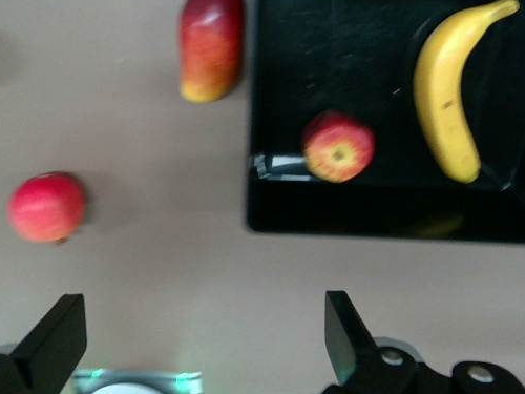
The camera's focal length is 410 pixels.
**If you removed whichever of the apple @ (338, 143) or the banana is further left in the image, which would remain? Format: JSON**
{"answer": "the banana"}

**Starting your eye at the apple in the image and moving it to the banana, does your gaze move right or left? Format: JSON**
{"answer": "right"}

